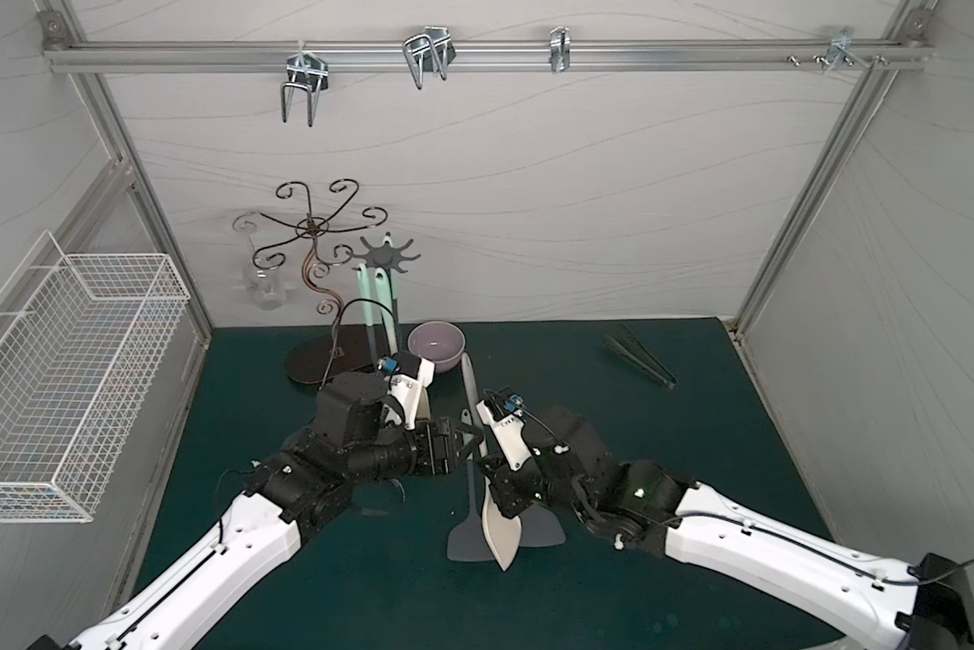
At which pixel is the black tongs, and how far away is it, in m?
(656, 370), 1.159 m
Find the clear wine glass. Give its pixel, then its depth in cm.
(261, 282), 100.7 cm
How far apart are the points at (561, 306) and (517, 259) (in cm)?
14.1
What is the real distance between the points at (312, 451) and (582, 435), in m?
0.275
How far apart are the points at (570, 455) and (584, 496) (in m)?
0.050
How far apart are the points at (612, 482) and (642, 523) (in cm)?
6.3
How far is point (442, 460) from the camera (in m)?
0.647
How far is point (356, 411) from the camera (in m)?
0.563
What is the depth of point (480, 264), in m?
1.183
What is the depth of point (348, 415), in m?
0.547
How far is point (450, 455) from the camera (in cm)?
65.4
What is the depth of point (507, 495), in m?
0.664
